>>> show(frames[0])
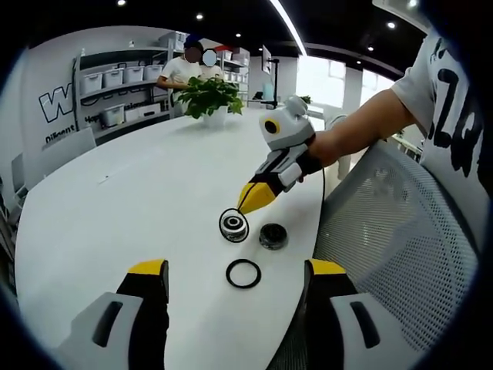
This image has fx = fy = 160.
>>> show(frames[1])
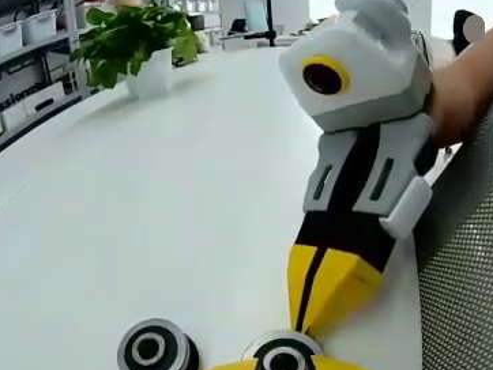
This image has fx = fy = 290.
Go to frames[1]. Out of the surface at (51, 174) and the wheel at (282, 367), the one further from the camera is the surface at (51, 174).
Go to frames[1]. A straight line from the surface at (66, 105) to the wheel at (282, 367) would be 289.8 cm long.
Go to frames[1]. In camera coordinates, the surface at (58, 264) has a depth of 22.0 cm.
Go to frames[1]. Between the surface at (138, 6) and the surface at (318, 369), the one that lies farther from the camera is the surface at (138, 6).
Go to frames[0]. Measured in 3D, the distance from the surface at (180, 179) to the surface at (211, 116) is 57.3 cm.
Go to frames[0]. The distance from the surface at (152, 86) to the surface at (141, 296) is 317.9 cm.
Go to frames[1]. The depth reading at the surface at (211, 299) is 17.0 cm.
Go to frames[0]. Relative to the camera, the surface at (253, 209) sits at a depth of 21.1 cm.
